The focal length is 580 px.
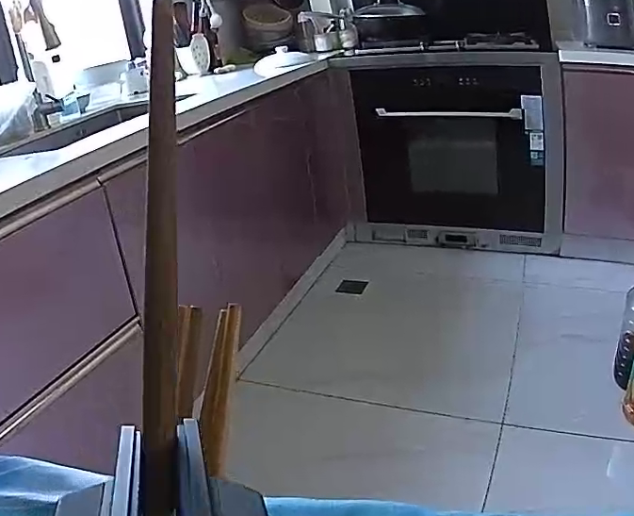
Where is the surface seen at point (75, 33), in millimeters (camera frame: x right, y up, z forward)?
(-857, 869, 1932)

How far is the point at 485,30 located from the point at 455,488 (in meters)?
1.849

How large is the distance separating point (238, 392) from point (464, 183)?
124.1 cm

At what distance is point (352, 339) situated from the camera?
6.097ft

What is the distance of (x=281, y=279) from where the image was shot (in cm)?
193.8

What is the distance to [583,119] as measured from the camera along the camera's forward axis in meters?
1.966

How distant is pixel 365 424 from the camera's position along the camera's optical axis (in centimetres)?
148.4

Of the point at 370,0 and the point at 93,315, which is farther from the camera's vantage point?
the point at 370,0

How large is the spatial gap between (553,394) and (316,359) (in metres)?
0.731

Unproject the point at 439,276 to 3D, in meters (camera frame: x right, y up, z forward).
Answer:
(0.473, -0.065, 2.189)

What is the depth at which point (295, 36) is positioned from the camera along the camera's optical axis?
2.613 metres

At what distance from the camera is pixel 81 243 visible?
3.383ft

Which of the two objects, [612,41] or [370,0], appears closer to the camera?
[612,41]

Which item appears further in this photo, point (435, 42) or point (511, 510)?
point (435, 42)

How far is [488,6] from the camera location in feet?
7.408

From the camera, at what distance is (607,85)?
1873mm

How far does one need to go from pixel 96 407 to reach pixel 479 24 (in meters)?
2.130
